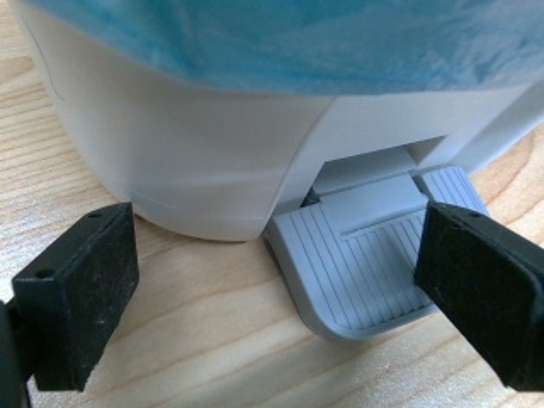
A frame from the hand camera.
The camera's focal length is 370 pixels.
Input: Okay, the grey ribbed pedal at (362, 262) versus the surface at (521, 345): which one's closer to the camera? Reply in plain English.
Output: The surface at (521, 345), by the look of it.
Input: Okay, the surface at (240, 124) versus the surface at (288, 279): which one's closer to the camera? Reply in plain English.
Output: The surface at (240, 124), by the look of it.
Input: Okay, the surface at (354, 215) versus the surface at (45, 89): which one's closer to the camera? Reply in plain English.
Output: The surface at (354, 215), by the look of it.
Input: Compute the norm of the vector from the surface at (45, 89) to the grey ribbed pedal at (362, 262). Report lengths in mm. No need to be exact. Reply in plain English.
Output: Roughly 126 mm in a straight line.
Input: Tell me the distance between the camera and the surface at (417, 118). Report lengths in mm. No need to be exact. Reply in plain English.
Output: The camera is 90 mm from the surface at (417, 118).
Input: Find the distance between the surface at (417, 118) and the surface at (412, 266). Report lengths in mm. No need to be exact. Reply in plain English.
Output: Around 37 mm.
